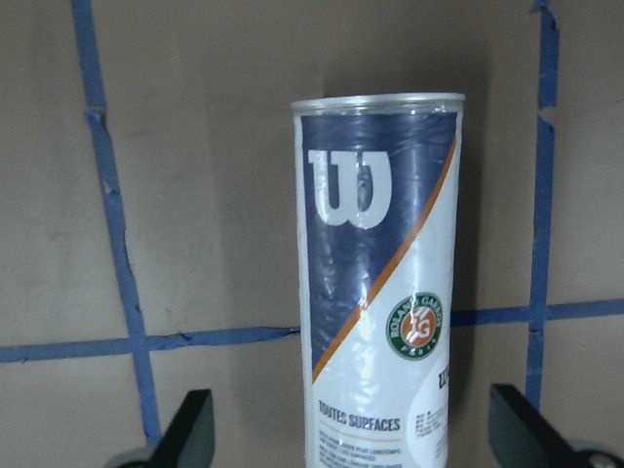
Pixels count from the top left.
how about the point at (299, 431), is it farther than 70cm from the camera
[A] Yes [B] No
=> B
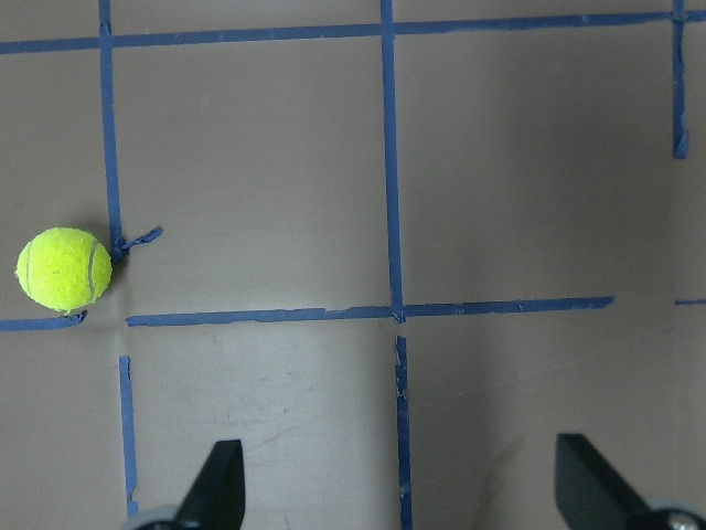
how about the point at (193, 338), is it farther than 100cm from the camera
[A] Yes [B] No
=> B
